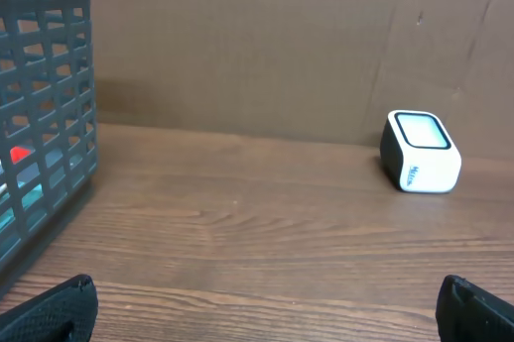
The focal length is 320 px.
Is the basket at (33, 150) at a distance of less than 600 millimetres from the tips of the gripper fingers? Yes
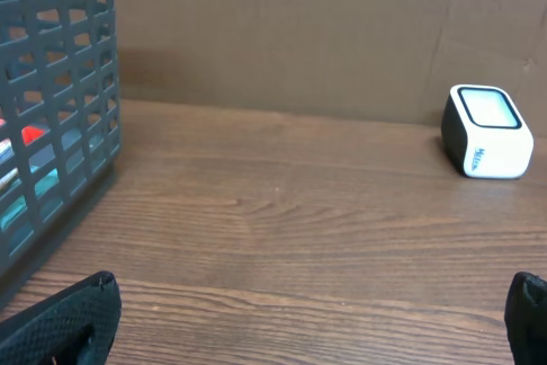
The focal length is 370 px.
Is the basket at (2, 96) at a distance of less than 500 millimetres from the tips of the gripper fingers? Yes
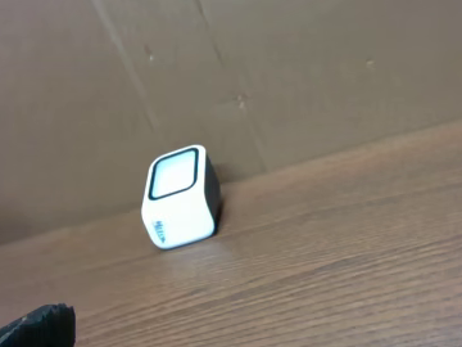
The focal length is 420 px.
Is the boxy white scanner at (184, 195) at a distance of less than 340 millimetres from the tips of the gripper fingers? No
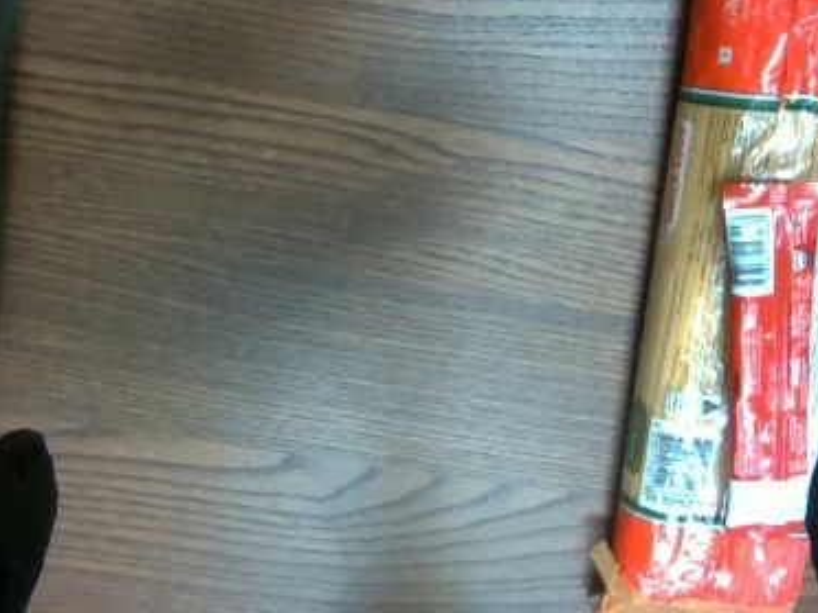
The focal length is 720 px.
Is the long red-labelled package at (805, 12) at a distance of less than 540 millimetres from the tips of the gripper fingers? Yes
